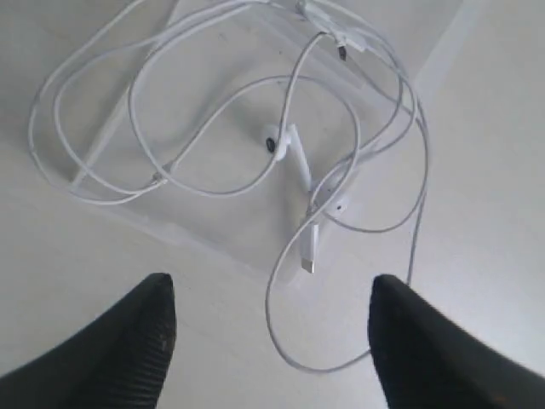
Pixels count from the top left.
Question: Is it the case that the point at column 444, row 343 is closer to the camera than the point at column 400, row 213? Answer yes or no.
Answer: Yes.

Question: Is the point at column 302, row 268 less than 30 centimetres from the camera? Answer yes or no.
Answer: Yes.

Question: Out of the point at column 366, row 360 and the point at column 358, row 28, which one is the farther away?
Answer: The point at column 366, row 360.

